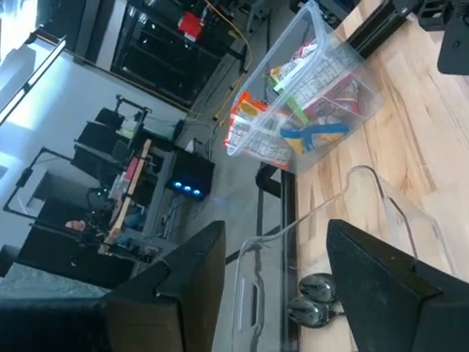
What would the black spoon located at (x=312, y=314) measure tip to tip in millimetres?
63 mm
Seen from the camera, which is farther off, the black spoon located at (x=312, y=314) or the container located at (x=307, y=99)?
the container
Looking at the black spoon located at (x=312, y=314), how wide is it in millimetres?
35 mm
